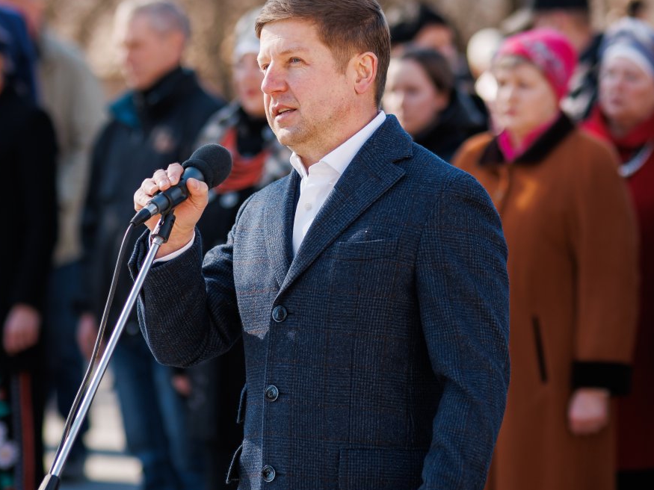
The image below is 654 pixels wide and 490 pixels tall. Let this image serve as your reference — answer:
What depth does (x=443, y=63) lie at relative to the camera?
5420 millimetres

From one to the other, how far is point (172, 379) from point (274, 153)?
1.17 meters

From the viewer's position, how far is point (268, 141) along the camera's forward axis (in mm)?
5255

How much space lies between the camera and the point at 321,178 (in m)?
3.10

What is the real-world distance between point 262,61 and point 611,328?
211 centimetres

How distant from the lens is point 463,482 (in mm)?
2829

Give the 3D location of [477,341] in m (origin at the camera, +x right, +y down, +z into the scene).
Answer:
(0.29, 0.19, 2.92)

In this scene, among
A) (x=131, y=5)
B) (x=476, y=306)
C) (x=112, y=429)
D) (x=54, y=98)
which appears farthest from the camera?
(x=112, y=429)

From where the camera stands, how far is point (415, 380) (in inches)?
119

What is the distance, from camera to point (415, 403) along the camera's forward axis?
3.01m

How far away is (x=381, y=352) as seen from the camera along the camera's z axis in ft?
9.74

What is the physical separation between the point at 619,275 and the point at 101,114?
14.9 ft

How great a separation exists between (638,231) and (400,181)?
274cm

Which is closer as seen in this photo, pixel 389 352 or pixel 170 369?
pixel 389 352

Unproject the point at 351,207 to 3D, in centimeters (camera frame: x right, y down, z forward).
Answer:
(5, -7, 301)

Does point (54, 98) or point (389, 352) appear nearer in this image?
point (389, 352)

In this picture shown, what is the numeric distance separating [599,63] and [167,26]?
1752 millimetres

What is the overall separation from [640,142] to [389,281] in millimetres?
3004

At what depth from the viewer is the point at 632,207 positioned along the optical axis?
535 cm

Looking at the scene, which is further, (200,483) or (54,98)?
(54,98)

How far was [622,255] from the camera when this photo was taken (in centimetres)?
481

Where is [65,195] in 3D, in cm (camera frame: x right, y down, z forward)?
(-143, -27, 844)

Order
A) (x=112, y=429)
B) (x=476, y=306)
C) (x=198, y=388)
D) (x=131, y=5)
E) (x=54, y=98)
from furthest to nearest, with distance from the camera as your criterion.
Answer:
(x=112, y=429) → (x=54, y=98) → (x=131, y=5) → (x=198, y=388) → (x=476, y=306)
